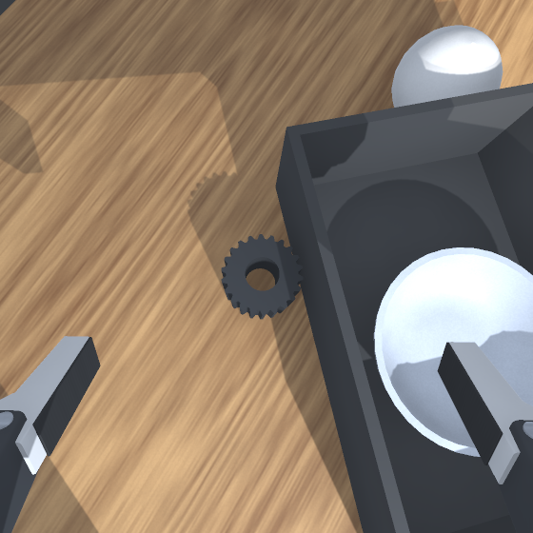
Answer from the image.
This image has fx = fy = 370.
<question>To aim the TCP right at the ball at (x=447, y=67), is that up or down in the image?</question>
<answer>Camera frame says up.</answer>
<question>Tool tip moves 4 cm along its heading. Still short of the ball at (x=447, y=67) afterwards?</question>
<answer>yes</answer>
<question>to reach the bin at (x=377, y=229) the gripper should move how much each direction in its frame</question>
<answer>5 cm right, 0 cm up and 9 cm forward to reach the bin at (x=377, y=229).</answer>
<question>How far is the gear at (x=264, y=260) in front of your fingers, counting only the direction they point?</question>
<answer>6 cm along the approach axis.</answer>
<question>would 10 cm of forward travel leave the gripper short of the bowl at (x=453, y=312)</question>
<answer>no</answer>
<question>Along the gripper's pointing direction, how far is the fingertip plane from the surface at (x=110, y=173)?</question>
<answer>The surface at (x=110, y=173) is 10 cm ahead.</answer>
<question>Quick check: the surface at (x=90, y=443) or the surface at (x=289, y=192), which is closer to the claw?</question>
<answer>Should be the surface at (x=289, y=192).</answer>
